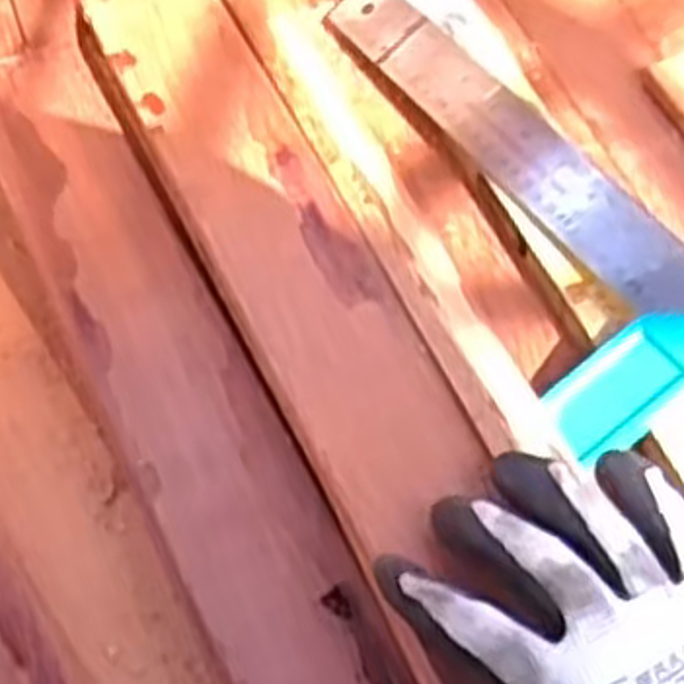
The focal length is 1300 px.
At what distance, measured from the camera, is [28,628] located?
0.523 metres

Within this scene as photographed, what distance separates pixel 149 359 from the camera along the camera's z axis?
1.848 ft

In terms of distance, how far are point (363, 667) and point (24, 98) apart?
344mm

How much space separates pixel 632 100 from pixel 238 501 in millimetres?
326

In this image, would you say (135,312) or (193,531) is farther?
(135,312)

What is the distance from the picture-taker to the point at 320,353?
0.537 metres

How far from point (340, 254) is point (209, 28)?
0.158 m

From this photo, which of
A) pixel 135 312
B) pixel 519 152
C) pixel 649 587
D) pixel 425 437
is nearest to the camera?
pixel 649 587

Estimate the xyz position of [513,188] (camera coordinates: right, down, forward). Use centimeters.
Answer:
(8.3, -7.4, 63.0)

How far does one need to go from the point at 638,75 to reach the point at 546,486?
0.320 metres

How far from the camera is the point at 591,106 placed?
69.5 centimetres

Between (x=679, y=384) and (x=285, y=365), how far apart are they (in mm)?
169

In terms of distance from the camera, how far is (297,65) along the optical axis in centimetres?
64.3

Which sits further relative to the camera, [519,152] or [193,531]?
[519,152]

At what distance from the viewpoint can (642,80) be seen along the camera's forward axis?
703 mm

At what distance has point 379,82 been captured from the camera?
69.6 centimetres

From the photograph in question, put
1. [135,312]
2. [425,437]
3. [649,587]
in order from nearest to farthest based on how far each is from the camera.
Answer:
[649,587]
[425,437]
[135,312]

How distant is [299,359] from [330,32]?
258 mm

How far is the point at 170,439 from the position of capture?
0.540 metres

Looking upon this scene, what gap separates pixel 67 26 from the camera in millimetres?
674

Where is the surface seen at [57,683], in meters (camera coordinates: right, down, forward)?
(-0.113, 0.135, 0.509)

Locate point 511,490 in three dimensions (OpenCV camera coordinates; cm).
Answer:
(6.3, 5.5, 48.3)
